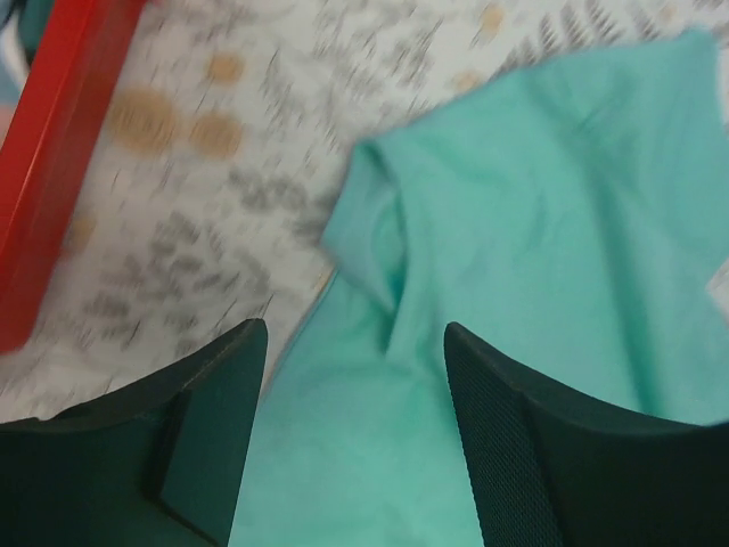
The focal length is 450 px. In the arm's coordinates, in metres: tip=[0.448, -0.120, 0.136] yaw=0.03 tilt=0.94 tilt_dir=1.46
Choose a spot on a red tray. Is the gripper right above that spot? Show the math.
Red tray: at (47, 150)
Spot straight below the gripper: (317, 318)
Offset right in the image ~ -0.114 m
Offset up in the image ~ 0.068 m
Image right, in the arm's axes = (cos(yaw), sin(yaw)) = (cos(0.03), sin(0.03)) = (1.000, 0.030)
Image up, in the arm's axes = (-sin(yaw), cos(yaw)) = (-0.030, 1.000)
Move = offset right * image right + offset up * image up = -0.114 * (1.000, 0.030) + 0.068 * (-0.030, 1.000) = (-0.116, 0.065) m
New position = tip + move = (0.448, -0.120) + (-0.116, 0.065) = (0.332, -0.055) m
Length of the move = sqrt((-0.116)**2 + 0.065**2) = 0.133 m
Lined up (within 0.02 m)? 0.133 >= 0.02, so no
